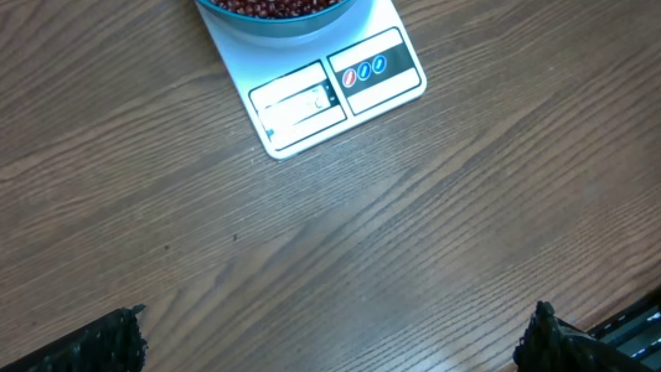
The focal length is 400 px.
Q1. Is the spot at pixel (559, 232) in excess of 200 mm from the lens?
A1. yep

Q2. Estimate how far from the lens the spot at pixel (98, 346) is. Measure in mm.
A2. Approximately 80 mm.

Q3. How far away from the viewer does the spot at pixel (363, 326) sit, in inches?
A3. It's roughly 13.6 in from the lens.

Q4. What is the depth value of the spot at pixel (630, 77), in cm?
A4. I'd say 37.4 cm.

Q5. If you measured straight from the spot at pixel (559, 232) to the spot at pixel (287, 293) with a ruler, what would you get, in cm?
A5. Approximately 25.1 cm.

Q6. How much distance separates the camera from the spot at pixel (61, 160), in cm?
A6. 34.6 cm or so.

